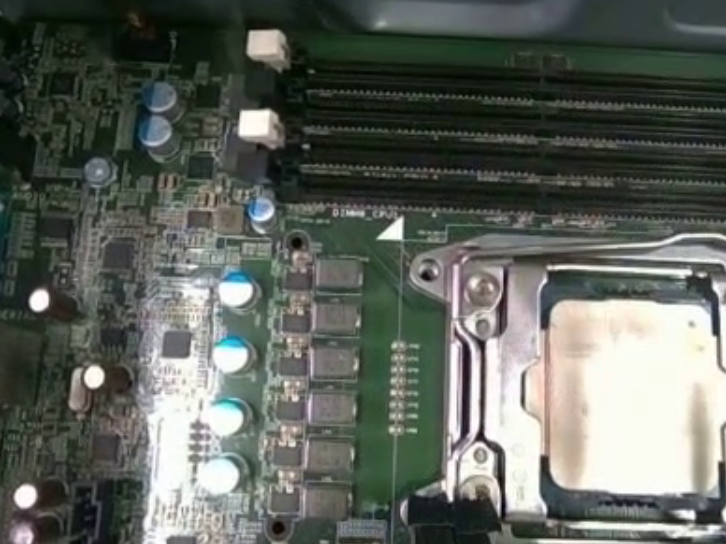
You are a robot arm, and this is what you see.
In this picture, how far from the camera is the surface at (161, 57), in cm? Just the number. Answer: 20
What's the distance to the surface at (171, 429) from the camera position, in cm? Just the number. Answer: 18
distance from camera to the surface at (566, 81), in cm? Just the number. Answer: 19
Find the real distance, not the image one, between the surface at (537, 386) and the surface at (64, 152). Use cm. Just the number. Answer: 13
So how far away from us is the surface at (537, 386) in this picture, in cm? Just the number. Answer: 17
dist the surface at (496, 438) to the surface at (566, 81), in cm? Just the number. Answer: 9
